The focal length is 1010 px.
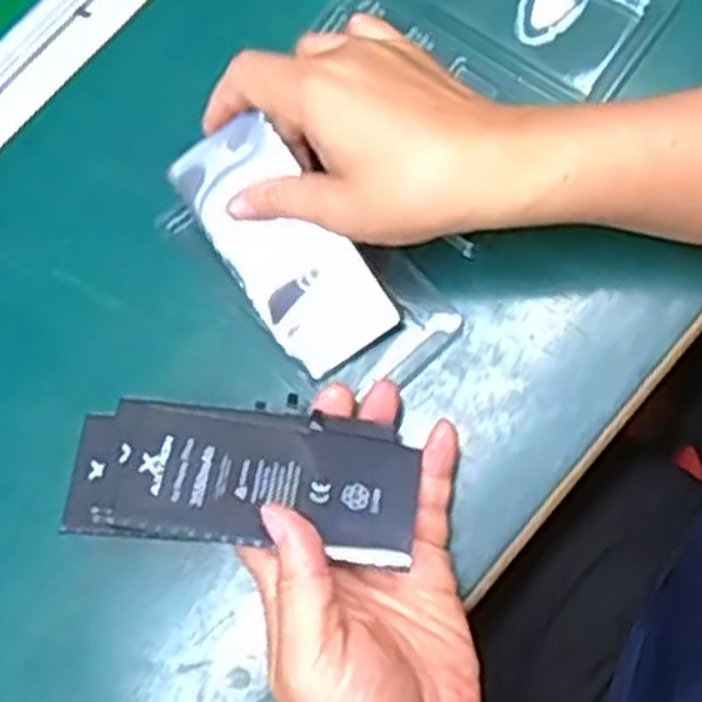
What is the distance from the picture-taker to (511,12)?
1.491 ft

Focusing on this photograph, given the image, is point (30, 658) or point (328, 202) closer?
point (328, 202)

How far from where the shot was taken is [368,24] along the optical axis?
0.42m

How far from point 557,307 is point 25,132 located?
0.865ft

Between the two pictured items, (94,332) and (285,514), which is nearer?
(285,514)

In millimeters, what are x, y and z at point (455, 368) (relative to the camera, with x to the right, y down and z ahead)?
(45, 7, 434)

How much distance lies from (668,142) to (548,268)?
0.09 metres

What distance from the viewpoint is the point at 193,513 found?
1.234 ft

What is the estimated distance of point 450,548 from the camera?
1.388 ft

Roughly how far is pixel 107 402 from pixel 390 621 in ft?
0.53

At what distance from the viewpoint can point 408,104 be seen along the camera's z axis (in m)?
0.37

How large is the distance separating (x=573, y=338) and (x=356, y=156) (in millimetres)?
129

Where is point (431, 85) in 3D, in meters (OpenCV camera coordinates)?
(0.031, -0.103, 0.382)

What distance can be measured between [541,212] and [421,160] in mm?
48

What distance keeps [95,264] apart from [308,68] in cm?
14.6

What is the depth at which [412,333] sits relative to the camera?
437mm

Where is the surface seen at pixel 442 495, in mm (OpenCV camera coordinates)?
(36, 56, 399)

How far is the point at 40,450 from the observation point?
17.71 inches

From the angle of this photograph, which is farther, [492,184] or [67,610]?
[67,610]

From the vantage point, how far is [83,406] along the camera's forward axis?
452 millimetres

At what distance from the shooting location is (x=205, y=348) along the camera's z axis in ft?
1.47
